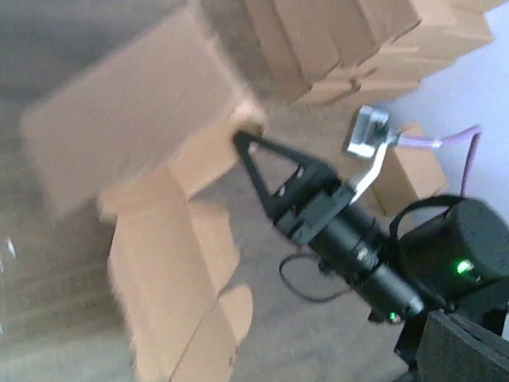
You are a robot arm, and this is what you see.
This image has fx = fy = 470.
How far must I translate sideways so my jaws align with the box at pixel [141, 110]?
[A] left: 25 millimetres
[B] right: 25 millimetres
Answer: A
how far forward must the claw go to be level with the box at pixel [141, 110]
[A] 226 millimetres
[B] 50 millimetres
[C] 23 millimetres
[D] 106 millimetres
Answer: D
How much up or down, in tool terms, separates the jaws' aim from the box at pixel [141, 110] in mm?
Answer: Up: 16 millimetres.
